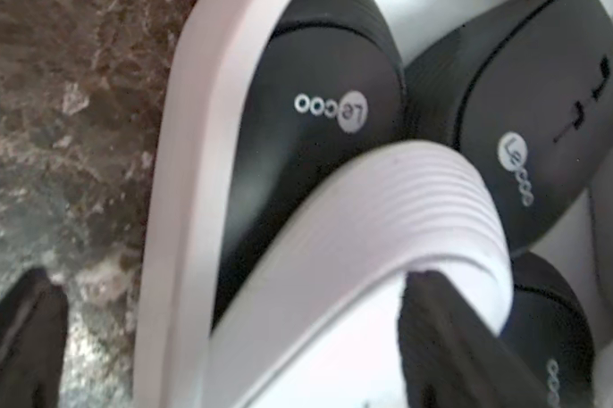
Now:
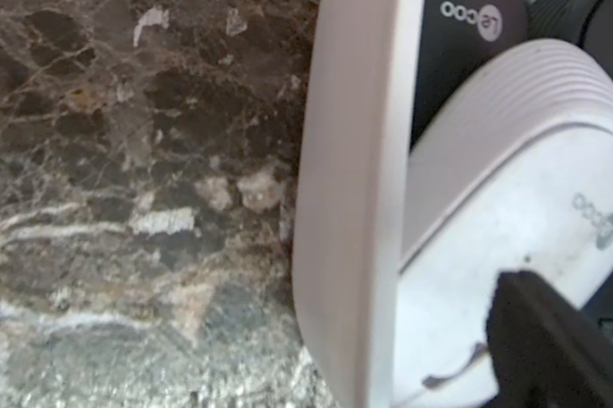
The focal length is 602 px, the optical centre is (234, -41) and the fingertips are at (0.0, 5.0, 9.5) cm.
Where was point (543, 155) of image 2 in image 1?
[386, 301]
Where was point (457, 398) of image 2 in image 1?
out of view
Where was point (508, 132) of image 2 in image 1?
[350, 273]
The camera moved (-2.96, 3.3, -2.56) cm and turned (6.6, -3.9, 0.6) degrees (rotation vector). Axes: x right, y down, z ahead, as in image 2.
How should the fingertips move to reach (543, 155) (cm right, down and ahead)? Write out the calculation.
Match in image 1: (386, 301)
Lens distortion: small
With the camera's turn undone = (386, 301) rotated by (-6.6, 3.9, -0.6) degrees = (449, 406)
Parallax in y = 406 - 155 = 251 px
Pixels from centre = 406 - (-41) = 447 px
Depth = (focal length * move down - pixels from centre * move ahead) / parallax = (602 * 3.3 - 447 * (-2.56)) / 251 = (1986.6 - (-1144.32)) / 251 = 3130.92 / 251 = 12.5 cm
Right of the camera: about 6.4 cm
Down from the camera: about 3.8 cm
From the fingertips = (right, down, depth) - fingertips = (6.4, 3.8, 12.5) - (0.0, 5.0, 9.5) = (6.4, -1.2, 3.0) cm
Between the fingers? no
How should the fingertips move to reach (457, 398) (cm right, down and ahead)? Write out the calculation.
Match in image 1: out of view, so can't triangulate
Estimated depth: about 14.3 cm
Right of the camera: about 5.3 cm
Down from the camera: about 9.8 cm
From the fingertips = (right, down, depth) - fingertips = (5.3, 9.8, 14.3) - (0.0, 5.0, 9.5) = (5.3, 4.8, 4.8) cm
Between the fingers? no
